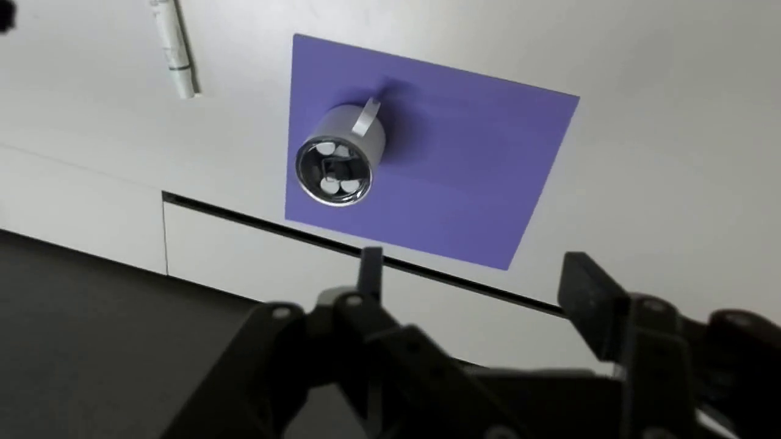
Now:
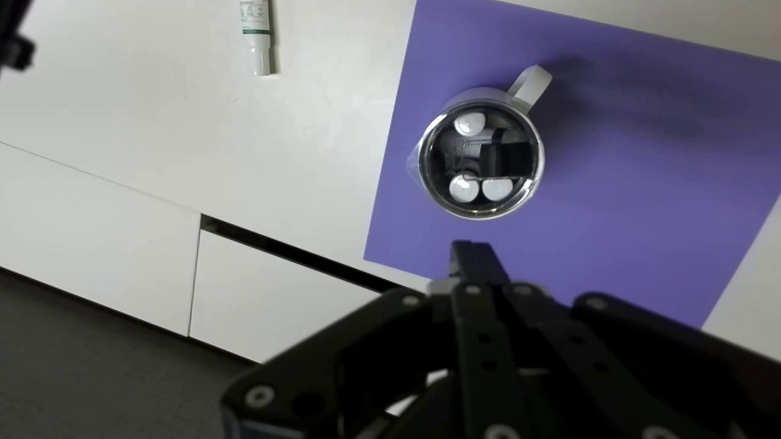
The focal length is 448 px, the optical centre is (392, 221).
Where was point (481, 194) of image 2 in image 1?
[340, 189]
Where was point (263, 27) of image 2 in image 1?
[183, 64]
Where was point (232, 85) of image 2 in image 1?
[168, 101]
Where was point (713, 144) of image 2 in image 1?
[502, 139]
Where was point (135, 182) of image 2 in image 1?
[106, 169]
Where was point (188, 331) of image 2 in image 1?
[166, 271]
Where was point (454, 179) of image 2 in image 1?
[322, 180]
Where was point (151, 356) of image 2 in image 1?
[141, 292]
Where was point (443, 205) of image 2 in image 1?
[317, 197]
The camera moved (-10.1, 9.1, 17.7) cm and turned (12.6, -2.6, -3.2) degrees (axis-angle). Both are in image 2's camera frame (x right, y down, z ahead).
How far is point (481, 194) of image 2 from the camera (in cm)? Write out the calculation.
In image 1: (340, 189)
Lens distortion: small
Without the rotation = (340, 189) rotated by (-12.6, 2.6, 3.2) degrees = (359, 286)
Disparity in x = 359 - 481 = -122 px
Pixels from centre = 359 - 392 = -33 px
Depth = (focal length * move right - pixels from centre * move ahead) / disparity = (448 * (-10.1) - (-33) * 17.7) / (-122) = (-4524.8 - (-584.1)) / (-122) = -3940.7 / (-122) = 32.3 cm
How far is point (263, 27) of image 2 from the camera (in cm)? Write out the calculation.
In image 1: (183, 64)
Lens distortion: small
Without the rotation = (183, 64) rotated by (-12.6, 2.6, 3.2) degrees = (223, 160)
Disparity in y = 160 - 27 = 133 px
Pixels from centre = 160 - 221 = -61 px
Depth = (focal length * move down - pixels from centre * move ahead) / disparity = (448 * 9.1 - (-61) * 17.7) / 133 = (4076.8 - (-1079.7)) / 133 = 5156.5 / 133 = 38.8 cm
